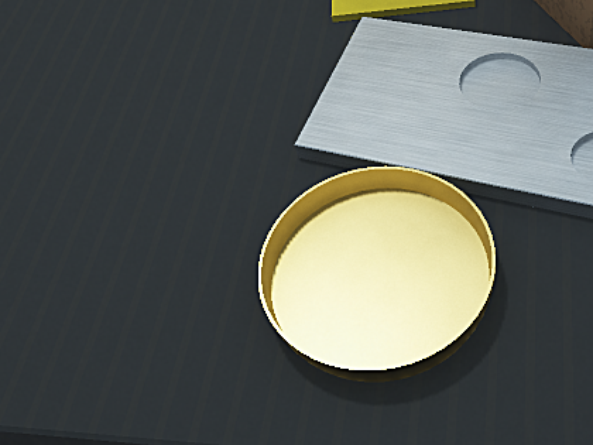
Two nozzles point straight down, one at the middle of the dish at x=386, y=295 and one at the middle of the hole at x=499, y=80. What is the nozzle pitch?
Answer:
~13 centimetres
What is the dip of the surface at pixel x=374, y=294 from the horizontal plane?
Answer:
~0 deg
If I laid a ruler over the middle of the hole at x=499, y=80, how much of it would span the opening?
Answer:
~4 centimetres
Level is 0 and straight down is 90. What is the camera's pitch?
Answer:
~53 deg
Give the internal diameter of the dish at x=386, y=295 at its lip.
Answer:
~10 centimetres
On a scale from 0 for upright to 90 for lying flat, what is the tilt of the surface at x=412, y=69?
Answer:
~90 deg
